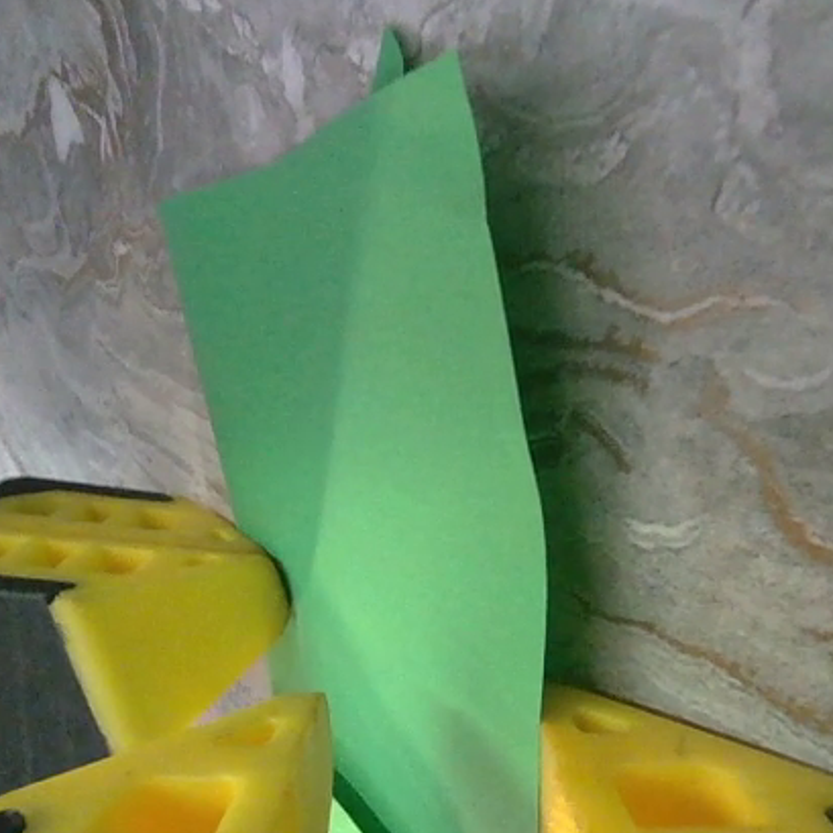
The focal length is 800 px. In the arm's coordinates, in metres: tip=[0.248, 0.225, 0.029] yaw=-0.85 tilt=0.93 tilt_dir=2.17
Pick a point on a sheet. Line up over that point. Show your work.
Sheet: pixel (373, 402)
Spot straight below the gripper: (481, 695)
Offset right in the picture ≈ -0.022 m
Offset up in the picture ≈ 0.033 m
Picture right, in the arm's axes = (cos(yaw), sin(yaw)) = (cos(-0.85), sin(-0.85)) = (0.660, -0.751)
Picture up, in the arm's axes = (-sin(yaw), cos(yaw)) = (0.751, 0.660)
Move = offset right × picture right + offset up × picture up = -0.022 × (0.660, -0.751) + 0.033 × (0.751, 0.660) = (0.010, 0.038) m
Target = tip + move = (0.248, 0.225) + (0.010, 0.038) = (0.258, 0.263) m
Length of the move = √(0.010² + 0.038²) = 0.039 m
Already lined up (within 0.02 m)? 0.039 ≥ 0.02, so no
